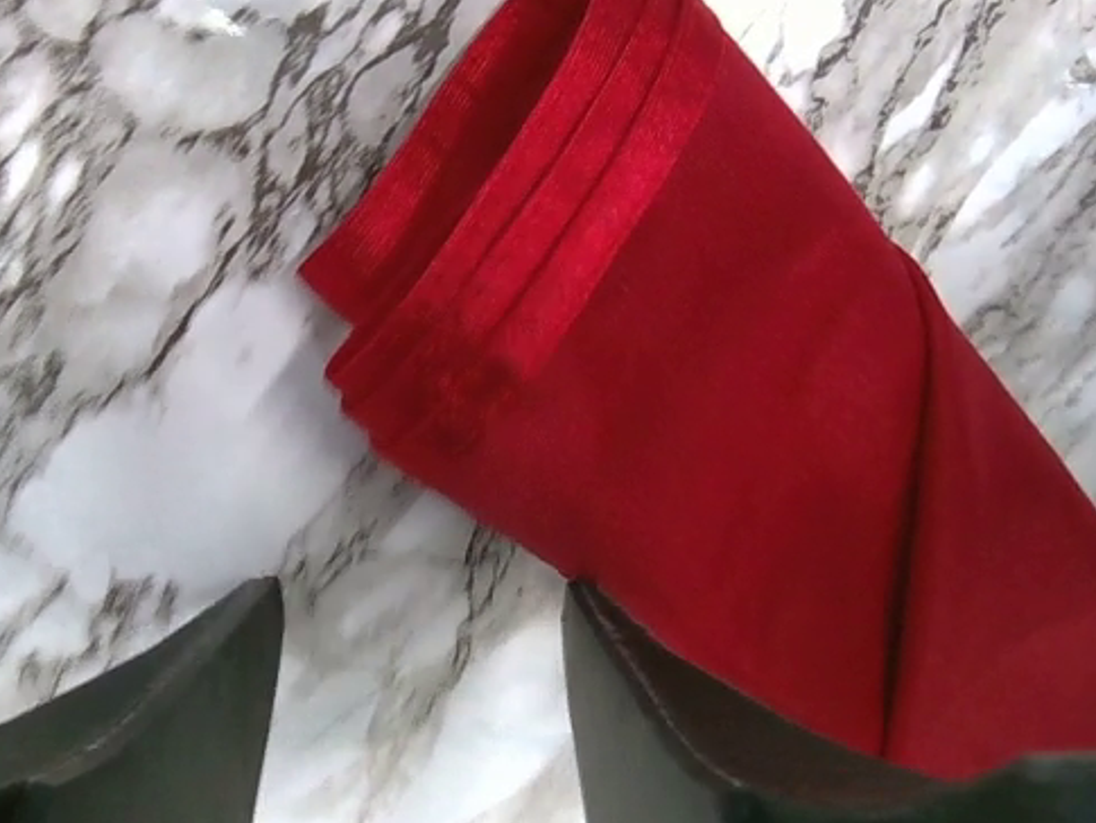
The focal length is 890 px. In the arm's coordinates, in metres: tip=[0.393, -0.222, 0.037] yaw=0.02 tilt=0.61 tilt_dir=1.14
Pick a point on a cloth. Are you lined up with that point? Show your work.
Cloth: at (642, 333)
Spot straight below the gripper: (397, 567)
Gap right in the image ≈ 0.030 m
Gap up in the image ≈ 0.045 m
Image right, in the arm's axes = (cos(yaw), sin(yaw)) = (cos(0.02), sin(0.02)) = (1.000, 0.020)
Image up, in the arm's axes = (-sin(yaw), cos(yaw)) = (-0.020, 1.000)
Move = gap right × image right + gap up × image up = 0.030 × (1.000, 0.020) + 0.045 × (-0.020, 1.000) = (0.029, 0.046) m
New position = tip + move = (0.393, -0.222) + (0.029, 0.046) = (0.422, -0.176) m
Length of the move = √(0.029² + 0.046²) = 0.054 m
Lined up (within 0.02 m)? 0.054 ≥ 0.02, so no
